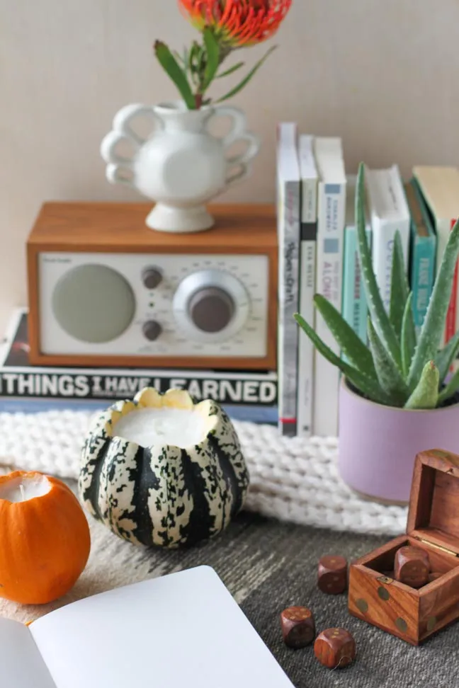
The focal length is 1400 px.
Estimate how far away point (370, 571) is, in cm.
92.4
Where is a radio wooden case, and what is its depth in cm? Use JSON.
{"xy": [139, 238], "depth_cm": 117.7}
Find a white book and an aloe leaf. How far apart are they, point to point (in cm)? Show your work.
White book: pixel (287, 273), depth ≈ 113.2 cm
Aloe leaf: pixel (371, 279), depth ≈ 104.6 cm
Gap across the image ≈ 6.0 cm
Depth gap = 113.2 - 104.6 = 8.6 cm
Total distance = √(gap across the image² + depth gap²) = √(6.0² + 8.6²) = 10.5 cm
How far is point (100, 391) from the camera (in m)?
1.192
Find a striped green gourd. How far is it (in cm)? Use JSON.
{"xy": [163, 475], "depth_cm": 96.6}
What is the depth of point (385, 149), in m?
1.284
